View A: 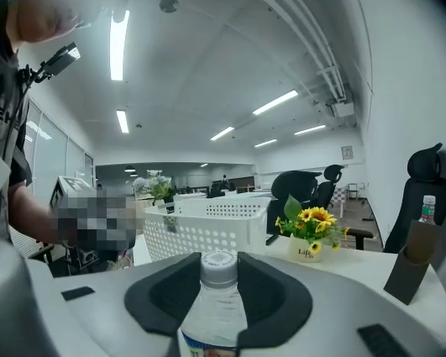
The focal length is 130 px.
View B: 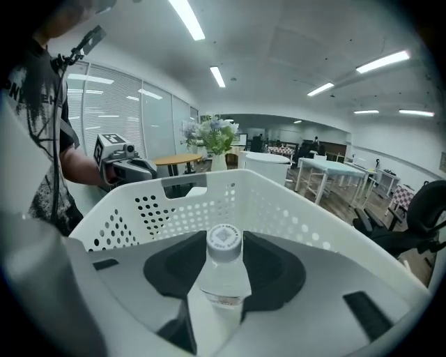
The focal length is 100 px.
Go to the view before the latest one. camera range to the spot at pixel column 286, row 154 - 6.1 m
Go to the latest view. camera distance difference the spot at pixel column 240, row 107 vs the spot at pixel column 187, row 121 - 0.6 m
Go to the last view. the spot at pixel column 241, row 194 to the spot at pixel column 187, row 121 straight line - 4.0 m
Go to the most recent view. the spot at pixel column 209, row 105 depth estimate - 4.1 m
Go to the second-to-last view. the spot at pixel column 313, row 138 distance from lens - 5.1 m
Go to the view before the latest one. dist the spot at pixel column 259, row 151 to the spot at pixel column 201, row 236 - 7.4 m
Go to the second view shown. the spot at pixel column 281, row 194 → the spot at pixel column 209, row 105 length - 5.2 m
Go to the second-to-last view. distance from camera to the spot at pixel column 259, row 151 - 7.1 m
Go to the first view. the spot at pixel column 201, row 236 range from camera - 0.2 m
